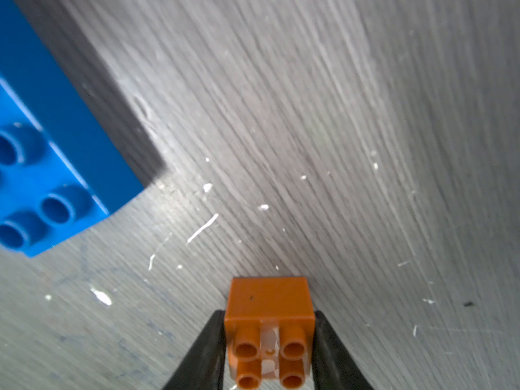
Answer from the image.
Before grasping the orange brick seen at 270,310, what lateral and vertical alignment move is needed?
left: 0.3 cm; up: 1.7 cm

Estimate depth: the orange brick.
approximately 8.0 cm

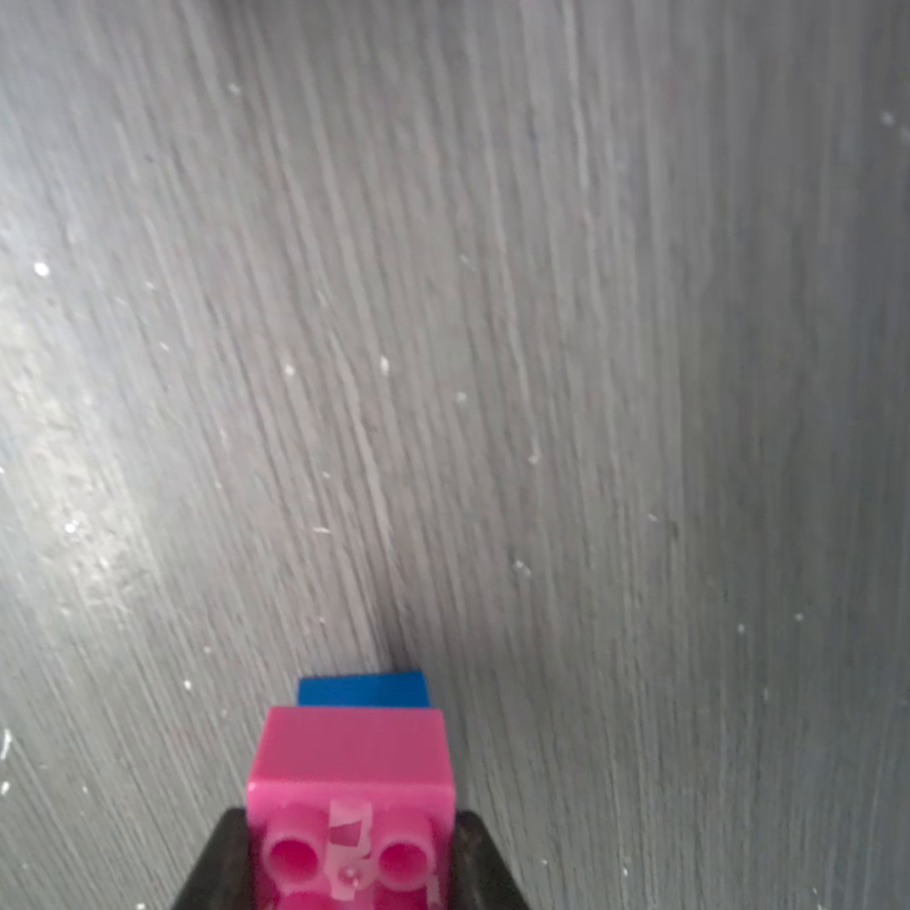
Before grasping the lego seen at 353,794, what lateral and vertical alignment move is needed?
left: 0.4 cm; up: 1.3 cm

Estimate depth: the lego seen at 353,794.
approximately 8.7 cm

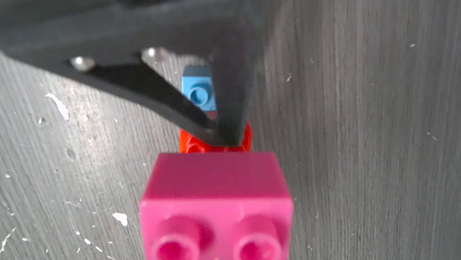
Before grasping the pink brick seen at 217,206, what lateral and vertical alignment move is needed?
left: 0.2 cm; up: 4.4 cm

Estimate depth: the pink brick.
approximately 5.6 cm

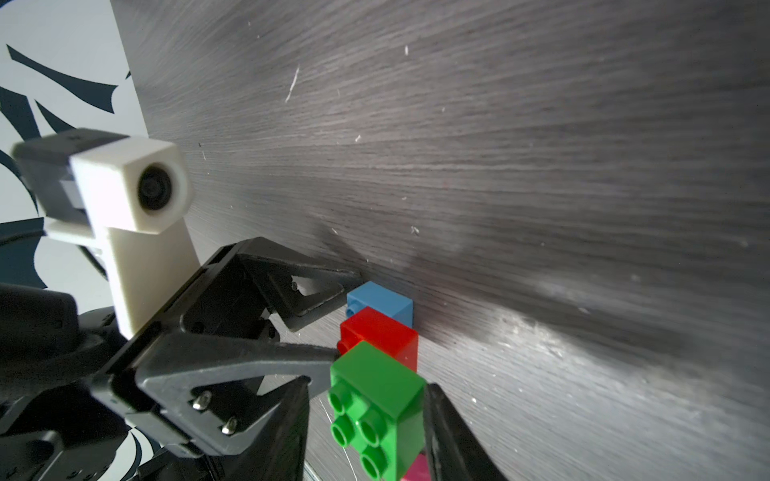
Before grasping the green brick, what lateral and vertical alignment move is needed?
left: 0.0 cm; up: 0.4 cm

Estimate depth: the lego seen at 370,326.
approximately 12.2 cm

